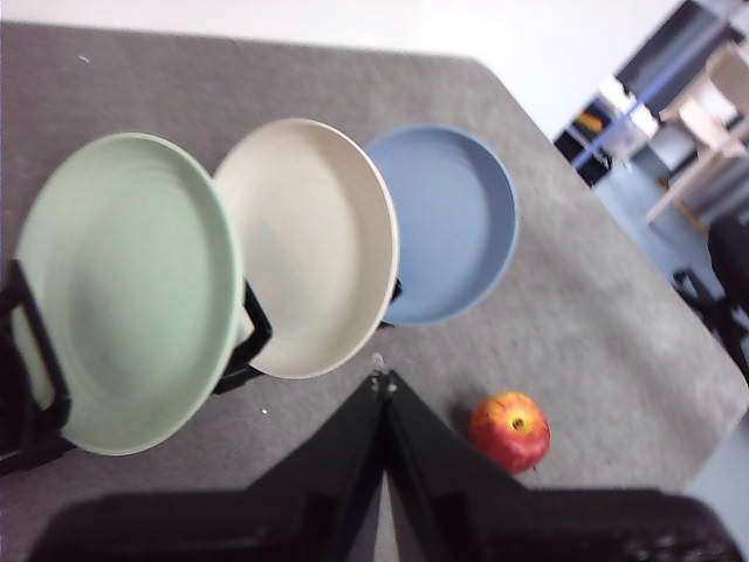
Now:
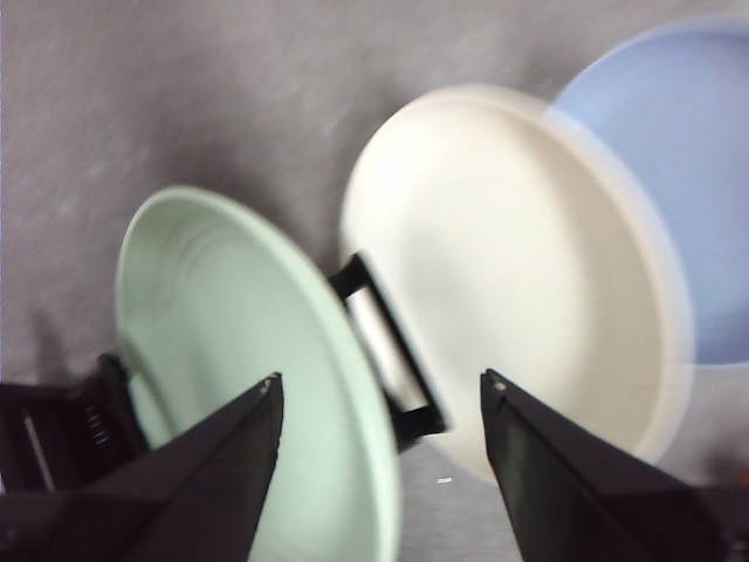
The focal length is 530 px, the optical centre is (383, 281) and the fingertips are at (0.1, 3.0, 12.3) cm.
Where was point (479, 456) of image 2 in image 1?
[300, 360]
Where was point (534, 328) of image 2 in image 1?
[325, 274]
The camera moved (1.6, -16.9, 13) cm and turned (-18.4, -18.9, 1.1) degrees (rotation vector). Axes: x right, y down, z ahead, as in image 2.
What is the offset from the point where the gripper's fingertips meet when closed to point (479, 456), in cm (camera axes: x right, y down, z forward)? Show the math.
Same point in image 1: (300, 360)
Lens distortion: small
With the camera's turn undone = (300, 360) rotated by (18.4, 18.9, -1.1) degrees = (478, 187)
Parallax in y = 187 - 456 = -269 px
Pixels from centre = 187 - 281 = -94 px
Depth = (focal length * move down - pixels from centre * move ahead) / parallax = (530 * (-16.9) - (-94) * 13) / (-269) = (-8957 - (-1222)) / (-269) = -7735 / (-269) = 28.8 cm
Right of the camera = (x - centre x) * depth / focal length = (479 - 383) * 28.8 / 530 = 5.2 cm
Down from the camera = (y - centre y) * depth / focal length = (456 - 281) * 28.8 / 530 = 9.5 cm
From the fingertips = (right, down, depth) - fingertips = (5.2, 9.5, 28.8) - (0.1, 3.0, 12.3) = (5.1, 6.5, 16.5) cm
Between the fingers? no
